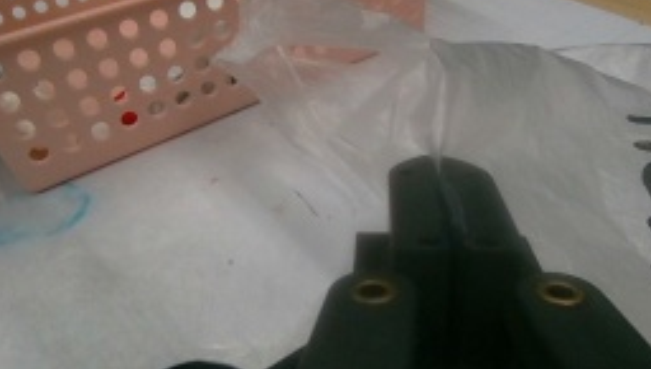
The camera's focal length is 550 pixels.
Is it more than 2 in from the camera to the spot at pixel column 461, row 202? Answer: yes
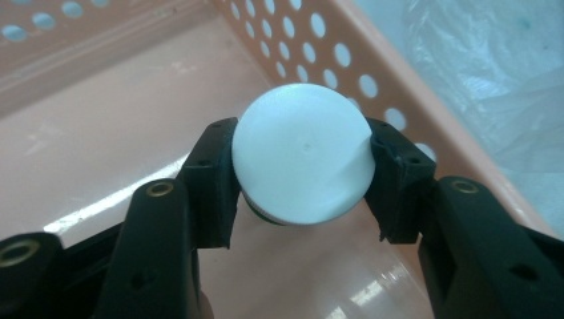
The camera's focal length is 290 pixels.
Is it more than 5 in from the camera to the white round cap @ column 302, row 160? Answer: no
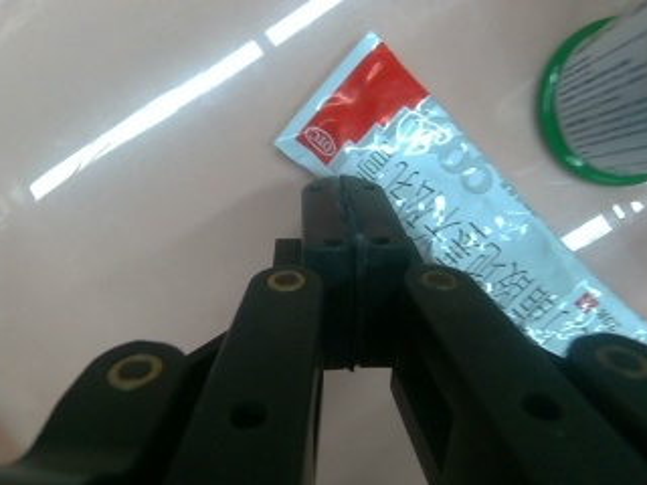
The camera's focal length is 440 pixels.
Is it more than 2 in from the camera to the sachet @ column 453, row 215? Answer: yes
